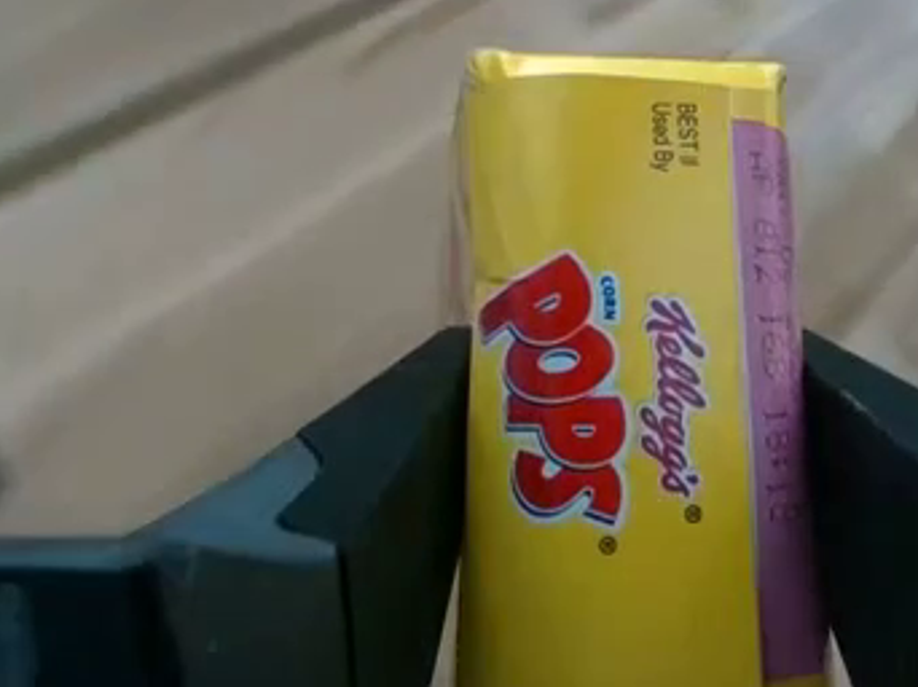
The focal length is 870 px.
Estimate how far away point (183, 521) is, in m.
0.061
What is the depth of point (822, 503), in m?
0.090
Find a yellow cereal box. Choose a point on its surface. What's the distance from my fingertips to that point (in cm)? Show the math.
Where the fingertips would meet: at (636, 371), depth ≈ 11.0 cm
Yellow cereal box: at (637, 562), depth ≈ 7.5 cm
Ahead = object depth - fingertip depth = 7.5 - 11.0 = -3.5 cm
Right of the fingertips ≈ -0.3 cm
Down from the fingertips ≈ 1.1 cm
Distance = sqrt(ahead^2 + right^2 + down^2) = sqrt((-3.5)^2 + (-0.3)^2 + 1.1^2) = 3.7 cm
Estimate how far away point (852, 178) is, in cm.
43.4
